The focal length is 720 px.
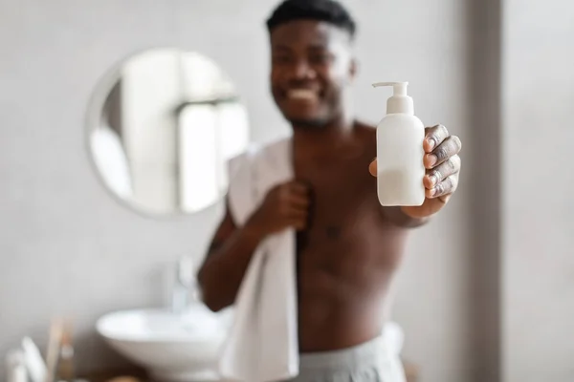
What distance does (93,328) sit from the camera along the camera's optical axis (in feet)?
6.21

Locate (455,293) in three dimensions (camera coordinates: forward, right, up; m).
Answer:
(2.24, 0.53, -0.32)

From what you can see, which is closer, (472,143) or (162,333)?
(162,333)

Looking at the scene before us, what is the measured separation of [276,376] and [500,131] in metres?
1.26

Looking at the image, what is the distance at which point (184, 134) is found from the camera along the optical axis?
198 cm

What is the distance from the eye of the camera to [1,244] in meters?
1.81

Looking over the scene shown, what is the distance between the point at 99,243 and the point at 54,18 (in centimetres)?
60

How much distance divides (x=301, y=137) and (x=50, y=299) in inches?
40.2

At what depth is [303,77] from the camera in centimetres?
108

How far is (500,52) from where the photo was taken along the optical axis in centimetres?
209

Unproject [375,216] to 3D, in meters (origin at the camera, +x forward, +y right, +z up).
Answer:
(1.05, 0.13, -0.04)

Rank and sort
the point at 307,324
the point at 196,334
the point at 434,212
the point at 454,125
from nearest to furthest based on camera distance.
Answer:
the point at 434,212
the point at 307,324
the point at 196,334
the point at 454,125

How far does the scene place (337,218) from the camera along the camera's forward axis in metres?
1.08

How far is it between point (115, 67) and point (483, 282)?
49.8 inches

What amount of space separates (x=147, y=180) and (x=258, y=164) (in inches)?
32.1

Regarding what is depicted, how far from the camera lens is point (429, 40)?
7.24 feet

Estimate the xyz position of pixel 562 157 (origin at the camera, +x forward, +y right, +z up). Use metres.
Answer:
(1.96, 0.76, 0.09)

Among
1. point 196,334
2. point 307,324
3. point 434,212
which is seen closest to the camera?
point 434,212

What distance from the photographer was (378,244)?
3.46 feet

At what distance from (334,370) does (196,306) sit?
930 mm

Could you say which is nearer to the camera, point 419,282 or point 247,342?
point 247,342

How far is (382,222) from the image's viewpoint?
104 cm
